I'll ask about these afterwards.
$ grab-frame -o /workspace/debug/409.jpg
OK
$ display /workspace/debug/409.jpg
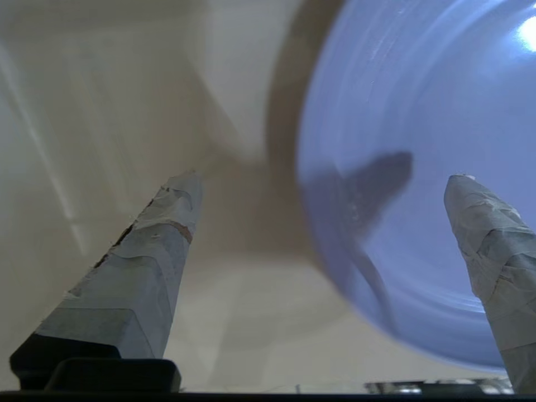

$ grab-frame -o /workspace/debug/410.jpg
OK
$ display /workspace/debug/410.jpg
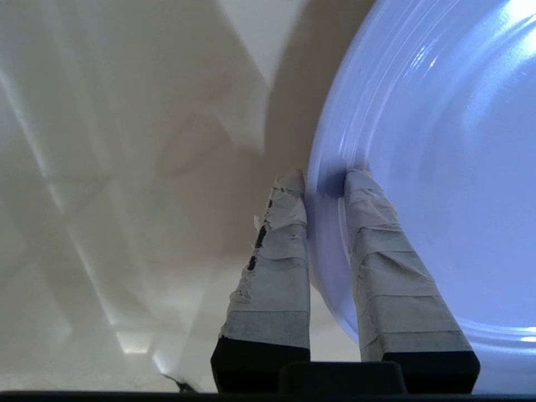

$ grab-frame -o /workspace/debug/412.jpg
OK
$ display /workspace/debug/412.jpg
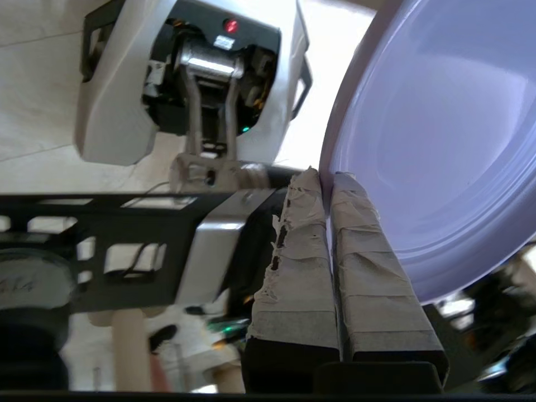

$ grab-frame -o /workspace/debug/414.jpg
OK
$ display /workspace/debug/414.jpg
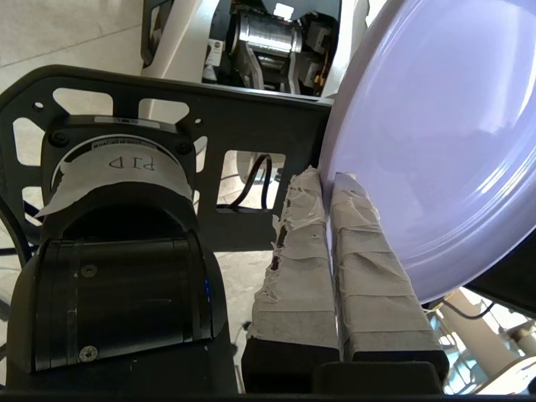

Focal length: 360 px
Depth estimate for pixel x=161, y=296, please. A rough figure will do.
151mm
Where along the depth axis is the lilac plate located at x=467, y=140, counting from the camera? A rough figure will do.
185mm
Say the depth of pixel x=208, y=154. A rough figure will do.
296mm
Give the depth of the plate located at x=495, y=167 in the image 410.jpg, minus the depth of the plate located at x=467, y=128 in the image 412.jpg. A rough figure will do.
-42mm
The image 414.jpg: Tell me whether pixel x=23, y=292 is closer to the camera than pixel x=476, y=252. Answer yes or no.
yes
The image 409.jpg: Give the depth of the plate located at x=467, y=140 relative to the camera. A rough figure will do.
129mm
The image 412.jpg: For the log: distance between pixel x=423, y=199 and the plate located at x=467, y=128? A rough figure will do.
43mm
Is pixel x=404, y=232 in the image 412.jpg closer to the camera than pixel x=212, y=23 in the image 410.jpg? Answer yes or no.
no
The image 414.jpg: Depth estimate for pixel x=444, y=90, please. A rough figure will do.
163mm
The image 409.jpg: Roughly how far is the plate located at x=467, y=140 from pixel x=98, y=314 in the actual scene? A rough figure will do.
128mm
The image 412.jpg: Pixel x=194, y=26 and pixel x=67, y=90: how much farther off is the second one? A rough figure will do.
230mm
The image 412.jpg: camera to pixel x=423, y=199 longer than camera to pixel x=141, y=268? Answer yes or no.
no
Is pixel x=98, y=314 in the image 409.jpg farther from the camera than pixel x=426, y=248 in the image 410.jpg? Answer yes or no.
no
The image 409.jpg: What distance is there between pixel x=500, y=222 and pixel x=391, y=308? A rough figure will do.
83mm
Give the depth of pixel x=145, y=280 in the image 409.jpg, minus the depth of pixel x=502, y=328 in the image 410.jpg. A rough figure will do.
-82mm
